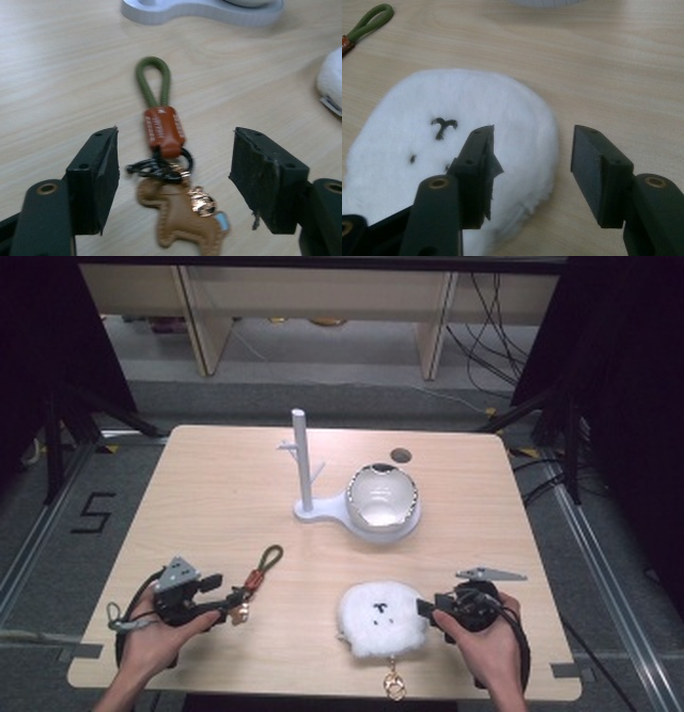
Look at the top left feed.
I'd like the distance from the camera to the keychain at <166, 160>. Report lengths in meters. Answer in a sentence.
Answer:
The keychain at <166, 160> lies at roughly 0.153 m from the camera.
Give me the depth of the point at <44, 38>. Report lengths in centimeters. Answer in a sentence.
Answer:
The depth of the point at <44, 38> is 20.9 cm.
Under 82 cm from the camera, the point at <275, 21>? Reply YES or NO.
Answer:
YES
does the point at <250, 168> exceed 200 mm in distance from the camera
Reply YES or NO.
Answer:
NO
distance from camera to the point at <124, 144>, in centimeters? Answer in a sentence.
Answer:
Looking through the camera, the point at <124, 144> is about 15.6 cm away.
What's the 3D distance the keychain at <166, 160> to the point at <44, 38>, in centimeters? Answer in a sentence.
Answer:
The real-world distance between the keychain at <166, 160> and the point at <44, 38> is approximately 16.6 cm.
